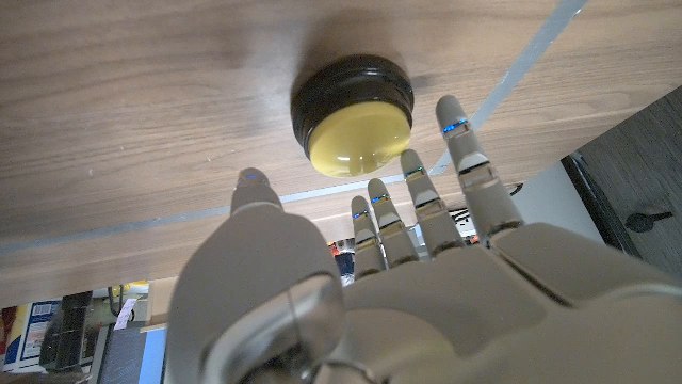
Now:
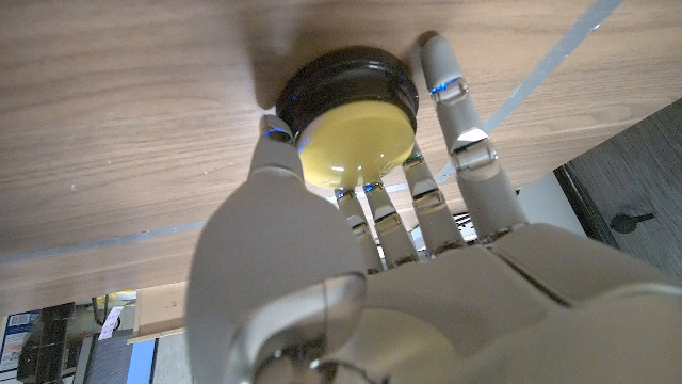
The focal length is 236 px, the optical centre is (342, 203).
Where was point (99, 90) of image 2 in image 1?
[113, 78]
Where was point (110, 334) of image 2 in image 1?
[124, 324]
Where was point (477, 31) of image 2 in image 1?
[458, 18]
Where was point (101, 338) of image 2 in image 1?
[116, 328]
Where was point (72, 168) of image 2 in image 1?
[90, 153]
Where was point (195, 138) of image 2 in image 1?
[198, 124]
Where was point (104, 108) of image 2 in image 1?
[117, 95]
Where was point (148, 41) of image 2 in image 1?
[154, 32]
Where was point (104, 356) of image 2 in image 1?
[119, 346]
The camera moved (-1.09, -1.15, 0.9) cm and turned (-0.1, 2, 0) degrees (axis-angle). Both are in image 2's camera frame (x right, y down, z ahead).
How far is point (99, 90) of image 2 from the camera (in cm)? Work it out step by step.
In image 1: (113, 78)
Lens distortion: small, but non-square pixels can throw off triangulation
Depth ~ 10.7 cm
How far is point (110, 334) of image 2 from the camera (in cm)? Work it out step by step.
In image 1: (124, 324)
Lens distortion: small, but non-square pixels can throw off triangulation
Depth ~ 67.7 cm
